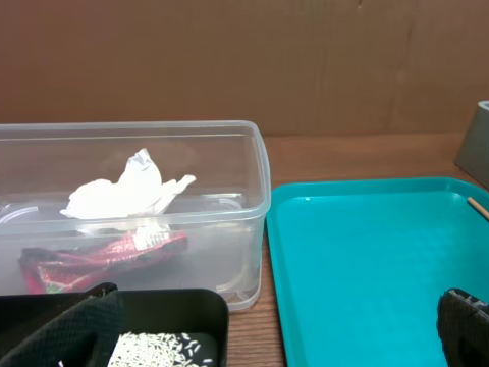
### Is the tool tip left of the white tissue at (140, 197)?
No.

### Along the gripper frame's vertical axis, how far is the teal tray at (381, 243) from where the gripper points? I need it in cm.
Down: 15.1cm.

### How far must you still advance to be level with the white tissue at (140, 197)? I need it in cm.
23.2cm.

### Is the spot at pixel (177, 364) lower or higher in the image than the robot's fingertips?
Lower.

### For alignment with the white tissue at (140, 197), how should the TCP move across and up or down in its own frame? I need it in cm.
Left: 14.8cm / down: 9.1cm.

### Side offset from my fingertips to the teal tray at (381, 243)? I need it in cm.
Right: 11.2cm.

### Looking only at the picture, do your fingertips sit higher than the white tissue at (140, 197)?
No.

